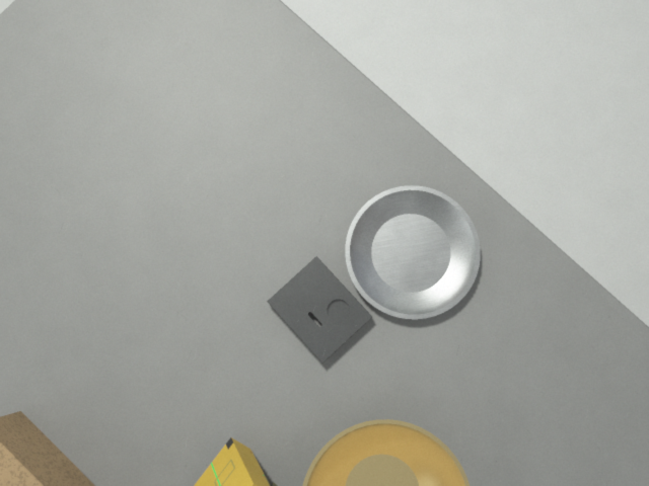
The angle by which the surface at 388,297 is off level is 26°.
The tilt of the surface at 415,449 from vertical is 47°.
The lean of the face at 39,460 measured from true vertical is 0°.
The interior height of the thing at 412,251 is 0.5 inches.
